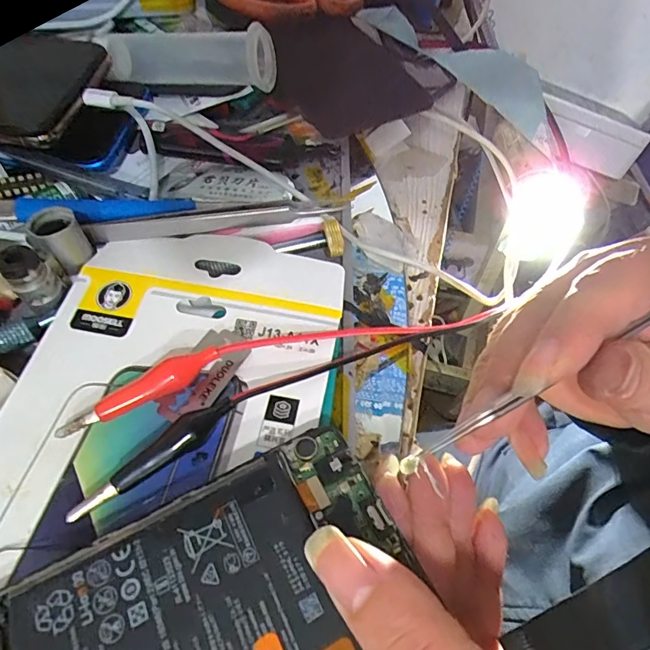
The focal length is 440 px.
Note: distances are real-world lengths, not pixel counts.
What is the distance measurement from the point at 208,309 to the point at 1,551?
0.109 m

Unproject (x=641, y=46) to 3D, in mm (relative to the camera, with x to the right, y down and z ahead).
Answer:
(549, -482, 766)

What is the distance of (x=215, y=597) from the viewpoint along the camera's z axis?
0.399 feet

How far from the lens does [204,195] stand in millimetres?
248

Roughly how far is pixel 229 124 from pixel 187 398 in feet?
0.645

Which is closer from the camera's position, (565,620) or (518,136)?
(565,620)

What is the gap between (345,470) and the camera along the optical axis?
146 millimetres

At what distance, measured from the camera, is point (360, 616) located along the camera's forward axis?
110 mm

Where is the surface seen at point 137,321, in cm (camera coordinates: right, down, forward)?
(-8.0, -0.2, 18.9)

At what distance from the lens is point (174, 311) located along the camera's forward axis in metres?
0.191

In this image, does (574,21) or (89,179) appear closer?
(89,179)

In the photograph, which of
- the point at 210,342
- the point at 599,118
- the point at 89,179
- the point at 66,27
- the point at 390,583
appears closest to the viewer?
the point at 390,583

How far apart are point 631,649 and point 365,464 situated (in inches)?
6.81

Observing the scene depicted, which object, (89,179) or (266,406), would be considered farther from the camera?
(89,179)

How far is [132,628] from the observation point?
118mm

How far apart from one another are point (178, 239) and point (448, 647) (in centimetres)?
19.2

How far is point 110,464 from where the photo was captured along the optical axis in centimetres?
15.8

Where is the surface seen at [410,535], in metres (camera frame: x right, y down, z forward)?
(0.028, 0.070, 0.146)

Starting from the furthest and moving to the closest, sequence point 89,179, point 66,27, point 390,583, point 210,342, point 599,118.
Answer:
point 599,118 > point 66,27 > point 89,179 > point 210,342 > point 390,583

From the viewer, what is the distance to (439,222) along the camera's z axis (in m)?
0.251

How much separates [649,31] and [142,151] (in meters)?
0.918

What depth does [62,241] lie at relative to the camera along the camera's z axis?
19.1 cm

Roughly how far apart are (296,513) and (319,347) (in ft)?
0.225
